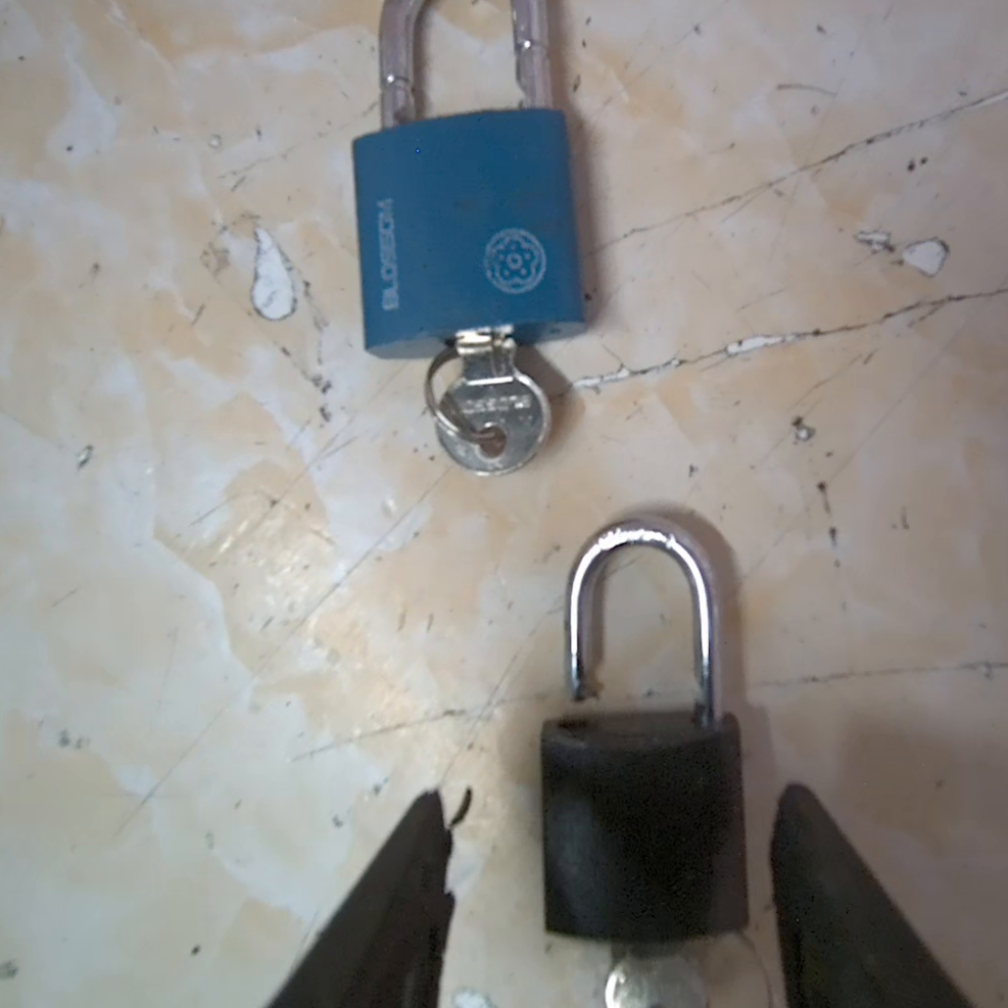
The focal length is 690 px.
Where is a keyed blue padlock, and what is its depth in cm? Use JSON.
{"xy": [465, 203], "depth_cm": 11.2}
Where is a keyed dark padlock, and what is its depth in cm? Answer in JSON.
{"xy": [641, 774], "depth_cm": 10.4}
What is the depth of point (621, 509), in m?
0.120
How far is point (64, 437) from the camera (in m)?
0.130
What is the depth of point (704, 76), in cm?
12.5
